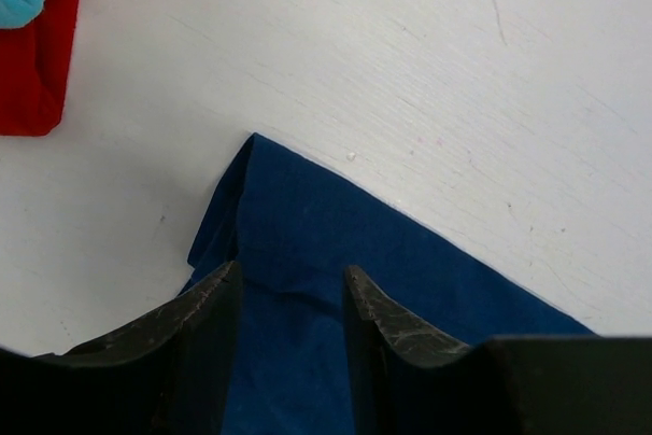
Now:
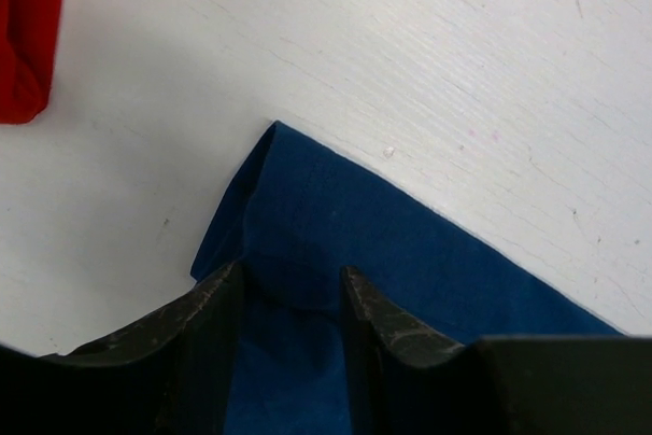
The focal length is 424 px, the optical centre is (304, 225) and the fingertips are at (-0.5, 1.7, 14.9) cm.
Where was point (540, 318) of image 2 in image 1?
[484, 295]
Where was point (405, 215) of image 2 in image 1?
[365, 210]
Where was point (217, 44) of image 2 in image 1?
[204, 69]
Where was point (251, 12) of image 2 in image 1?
[232, 42]
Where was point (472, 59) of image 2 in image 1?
[418, 79]
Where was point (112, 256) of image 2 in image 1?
[116, 249]
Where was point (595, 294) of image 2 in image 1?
[531, 275]
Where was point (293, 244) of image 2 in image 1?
[272, 236]
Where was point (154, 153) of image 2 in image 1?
[152, 160]
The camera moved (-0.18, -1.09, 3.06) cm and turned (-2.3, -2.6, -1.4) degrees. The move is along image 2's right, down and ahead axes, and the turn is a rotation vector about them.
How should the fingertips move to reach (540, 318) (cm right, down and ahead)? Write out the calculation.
Match in image 1: (484, 295)
Lens distortion: small
With the camera's turn undone = (484, 295) rotated by (2.3, 2.6, 1.4) degrees = (504, 284)
Parallax in x = 504 - 540 = -36 px
Pixels from centre = 504 - 304 = 200 px
Depth = (focal length × move right - pixels from centre × move ahead) / parallax = (424 × (-0.18) - 200 × 3.06) / (-36) = (-76.32 - 612) / (-36) = -688.32 / (-36) = 19.1 cm
Right of the camera = (x - centre x) × depth / focal length = (540 - 304) × 19.1 / 424 = 10.6 cm
Down from the camera = (y - centre y) × depth / focal length = (318 - 225) × 19.1 / 424 = 4.2 cm
From the fingertips = (right, down, depth) - fingertips = (10.6, 4.2, 19.1) - (-0.5, 1.7, 14.9) = (11.1, 2.5, 4.2) cm
Between the fingers? no
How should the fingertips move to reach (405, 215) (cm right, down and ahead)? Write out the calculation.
Match in image 1: (365, 210)
Lens distortion: small
With the camera's turn undone = (365, 210) rotated by (2.3, 2.6, 1.4) degrees = (385, 194)
Parallax in y = 194 - 215 = -21 px
Pixels from centre = 194 - 225 = -31 px
Depth = (focal length × move down - pixels from centre × move ahead) / parallax = (424 × (-1.09) - (-31) × 3.06) / (-21) = (-462.16 - (-94.86)) / (-21) = -367.3 / (-21) = 17.5 cm
Right of the camera = (x - centre x) × depth / focal length = (405 - 304) × 17.5 / 424 = 4.2 cm
Down from the camera = (y - centre y) × depth / focal length = (215 - 225) × 17.5 / 424 = -0.4 cm
From the fingertips = (right, down, depth) - fingertips = (4.2, -0.4, 17.5) - (-0.5, 1.7, 14.9) = (4.7, -2.1, 2.6) cm
Between the fingers? no
